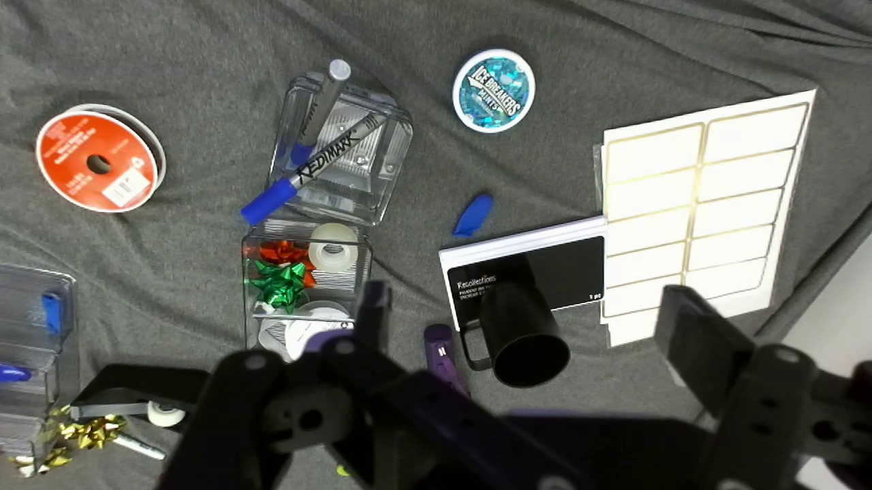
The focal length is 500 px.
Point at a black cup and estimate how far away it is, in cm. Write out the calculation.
Position in the image: (528, 349)
Endpoints: (487, 290), (533, 386)
Size in pixels = √((533 - 487)² + (386 - 290)²) = 106 px
Physical size ≈ 11.8 cm
Depth = focal length × physical size / size in pixels = 500 × 11.8 / 106 = 55.7 cm
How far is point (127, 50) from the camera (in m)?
0.435
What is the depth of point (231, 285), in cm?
58.1
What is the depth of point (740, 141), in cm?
54.1
